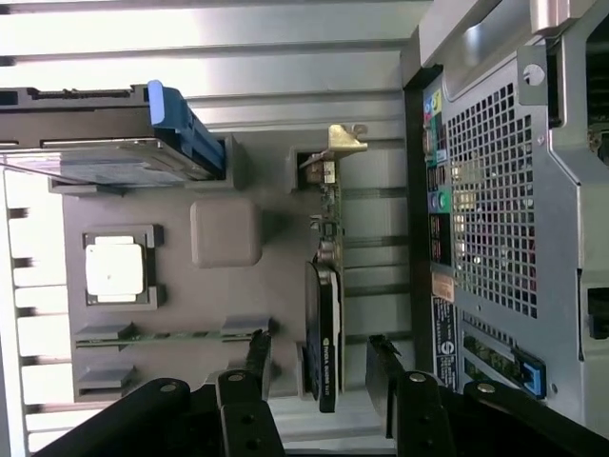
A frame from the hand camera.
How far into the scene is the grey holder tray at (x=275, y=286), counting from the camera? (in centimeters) 30.1
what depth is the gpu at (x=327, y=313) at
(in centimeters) 22.4
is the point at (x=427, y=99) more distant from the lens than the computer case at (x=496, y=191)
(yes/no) yes
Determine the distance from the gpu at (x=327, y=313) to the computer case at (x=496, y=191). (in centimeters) 11.5
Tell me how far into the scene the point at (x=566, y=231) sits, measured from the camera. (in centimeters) 14.5
